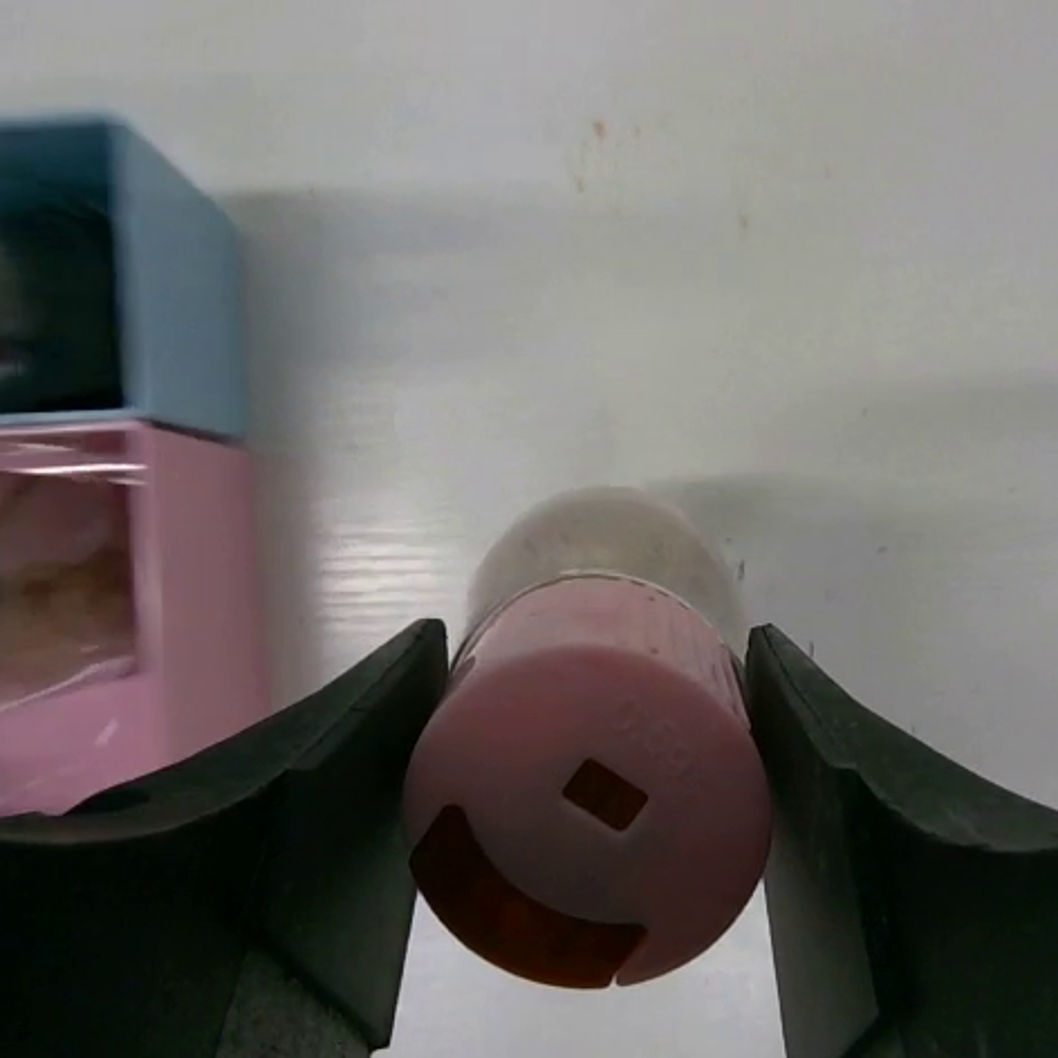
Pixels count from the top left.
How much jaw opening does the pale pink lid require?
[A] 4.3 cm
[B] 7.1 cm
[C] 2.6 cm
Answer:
A
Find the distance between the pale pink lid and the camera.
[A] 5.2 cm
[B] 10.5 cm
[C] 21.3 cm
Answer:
B
